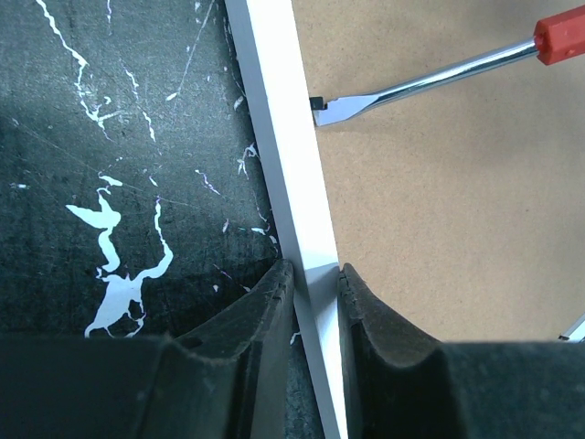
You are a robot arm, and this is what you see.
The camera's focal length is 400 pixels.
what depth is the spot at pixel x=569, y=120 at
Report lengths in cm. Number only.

23.4

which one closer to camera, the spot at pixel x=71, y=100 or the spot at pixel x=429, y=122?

spot at pixel x=71, y=100

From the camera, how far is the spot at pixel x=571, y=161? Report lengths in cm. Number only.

24.4

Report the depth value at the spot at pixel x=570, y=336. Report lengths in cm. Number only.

27.9

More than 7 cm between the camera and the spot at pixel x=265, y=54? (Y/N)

Y

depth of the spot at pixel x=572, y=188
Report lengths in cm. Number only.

25.0

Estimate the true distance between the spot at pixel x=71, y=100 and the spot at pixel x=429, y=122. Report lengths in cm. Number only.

13.2

